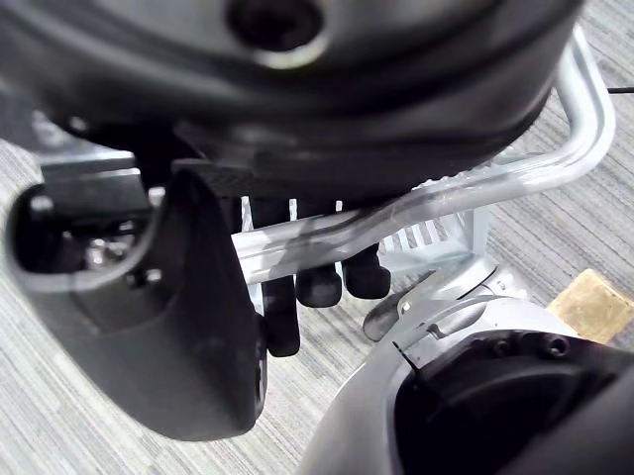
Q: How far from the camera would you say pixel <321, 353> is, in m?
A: 0.631 metres.
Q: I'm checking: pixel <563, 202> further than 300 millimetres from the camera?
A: Yep.
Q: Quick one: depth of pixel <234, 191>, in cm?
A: 7.2 centimetres.
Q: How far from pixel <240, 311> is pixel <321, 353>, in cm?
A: 60.8 centimetres.
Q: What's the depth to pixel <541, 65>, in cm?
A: 5.3 centimetres.
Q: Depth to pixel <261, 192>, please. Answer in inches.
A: 2.9 inches.
